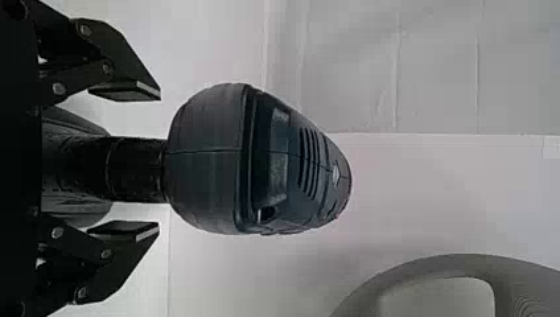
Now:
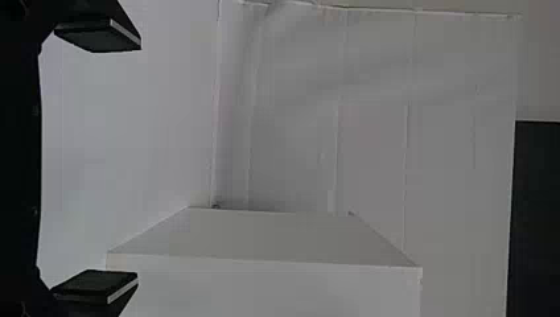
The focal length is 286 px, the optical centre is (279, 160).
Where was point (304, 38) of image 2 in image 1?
out of view
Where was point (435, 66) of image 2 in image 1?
[510, 0]
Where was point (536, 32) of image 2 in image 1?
out of view
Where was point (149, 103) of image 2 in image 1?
[209, 0]
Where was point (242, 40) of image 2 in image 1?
out of view
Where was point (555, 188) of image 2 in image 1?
out of view
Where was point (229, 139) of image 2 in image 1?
[278, 92]
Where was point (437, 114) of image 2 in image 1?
[515, 54]
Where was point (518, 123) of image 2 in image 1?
out of view
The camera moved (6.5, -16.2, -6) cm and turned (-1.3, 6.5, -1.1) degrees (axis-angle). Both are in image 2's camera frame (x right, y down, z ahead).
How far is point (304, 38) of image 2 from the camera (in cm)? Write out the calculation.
Match in image 1: out of view, so can't triangulate
Estimated depth ≈ 94.3 cm
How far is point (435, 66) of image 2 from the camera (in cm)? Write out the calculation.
Match in image 1: (510, 0)
Lens distortion: small
Without the rotation = (510, 0) rotated by (1.3, -6.5, 1.1) degrees = (466, 8)
Disparity in y = 8 - 66 = -58 px
Pixels from centre = 8 - 160 = -152 px
Depth = (focal length × move down - pixels from centre × move ahead) / disparity = (286 × (-16.2) - (-152) × (-6)) / (-58) = (-4633.2 - 912) / (-58) = -5545.2 / (-58) = 95.6 cm
